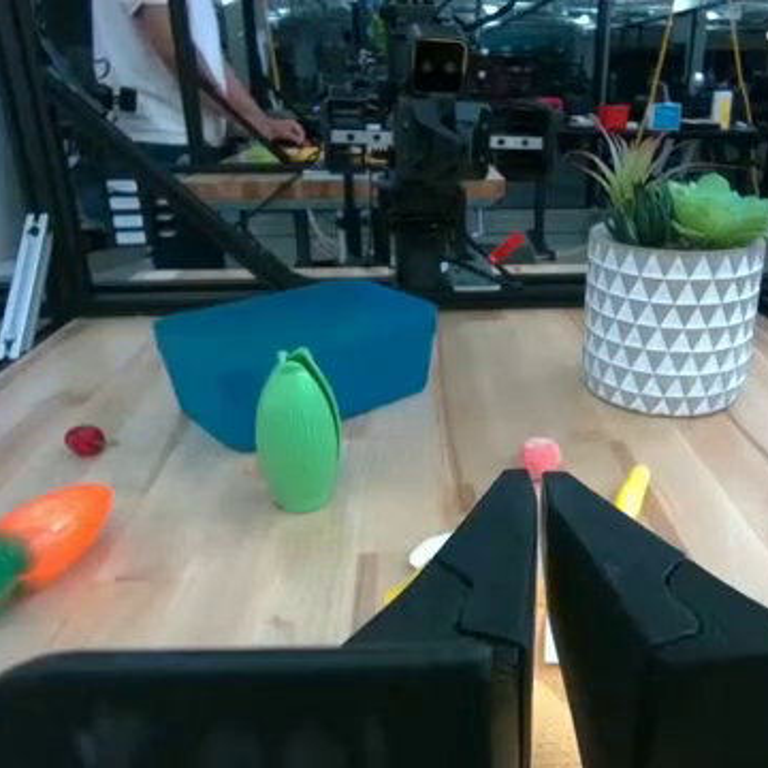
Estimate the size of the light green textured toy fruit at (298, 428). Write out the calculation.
Actual size: about 9.1 cm
Edge pixels: (298, 350), (298, 510)
Size in the image = 510 - 350 = 160 px
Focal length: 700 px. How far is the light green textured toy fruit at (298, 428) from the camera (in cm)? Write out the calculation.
Depth = focal length * actual size / size in the image = 700 * 9.1 / 160 = 39.8 cm
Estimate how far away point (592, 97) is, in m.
4.468
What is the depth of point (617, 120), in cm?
413.2
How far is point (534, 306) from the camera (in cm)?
75.5
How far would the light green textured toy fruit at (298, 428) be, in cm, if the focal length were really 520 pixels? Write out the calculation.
Depth = focal length * actual size / size in the image = 520 * 9.1 / 160 = 29.6 cm
